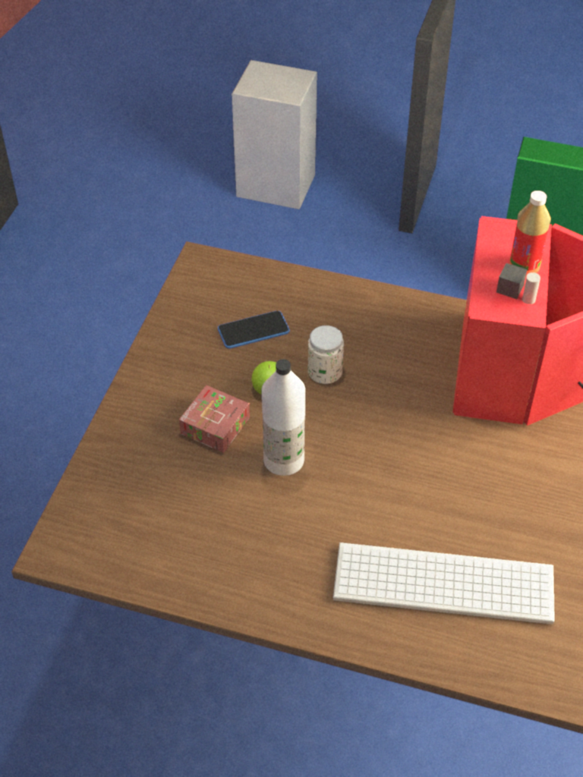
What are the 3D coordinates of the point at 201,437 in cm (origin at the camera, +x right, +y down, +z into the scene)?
(-19.8, 10.8, 260.0)

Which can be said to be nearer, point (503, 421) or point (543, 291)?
point (543, 291)

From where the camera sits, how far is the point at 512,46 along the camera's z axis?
517.0 centimetres

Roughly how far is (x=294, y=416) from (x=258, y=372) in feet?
0.90

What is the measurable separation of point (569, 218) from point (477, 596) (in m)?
1.74

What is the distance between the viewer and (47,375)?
3931 mm

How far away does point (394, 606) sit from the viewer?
2.35 meters

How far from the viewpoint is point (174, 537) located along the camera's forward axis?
245.6 cm

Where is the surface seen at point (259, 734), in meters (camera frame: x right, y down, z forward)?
(-0.083, 0.911, 3.115)

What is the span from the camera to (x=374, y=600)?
92.27 inches

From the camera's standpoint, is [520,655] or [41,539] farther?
[41,539]

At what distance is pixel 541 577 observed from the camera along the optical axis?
237.4cm

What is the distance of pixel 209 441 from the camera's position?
2596 millimetres

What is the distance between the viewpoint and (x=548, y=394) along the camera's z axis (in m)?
2.59

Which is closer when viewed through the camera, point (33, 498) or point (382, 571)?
point (382, 571)

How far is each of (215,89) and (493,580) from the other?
3.15 m

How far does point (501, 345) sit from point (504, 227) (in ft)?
0.99
